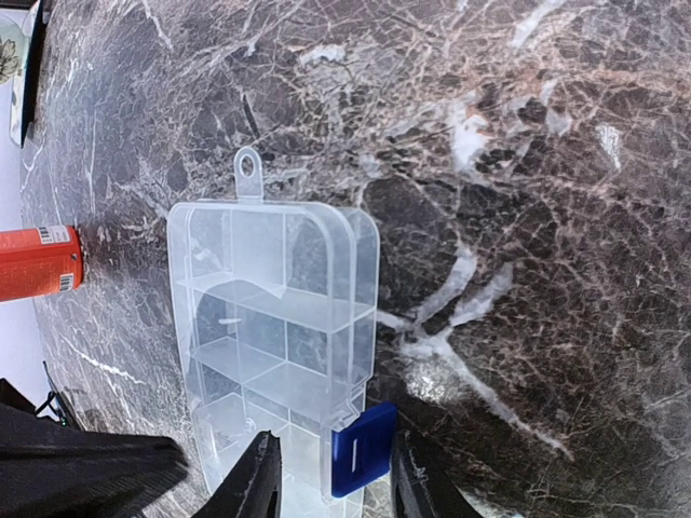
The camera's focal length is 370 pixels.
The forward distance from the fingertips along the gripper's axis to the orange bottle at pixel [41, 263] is 12.8 cm.
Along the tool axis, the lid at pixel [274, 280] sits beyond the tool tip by 3.0 cm.
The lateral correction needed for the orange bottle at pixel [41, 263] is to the left.
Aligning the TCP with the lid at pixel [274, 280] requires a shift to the left.
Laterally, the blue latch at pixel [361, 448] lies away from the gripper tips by 0.6 cm to the right.
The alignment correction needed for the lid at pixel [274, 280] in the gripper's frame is 1.8 cm to the left and 3.7 cm up.
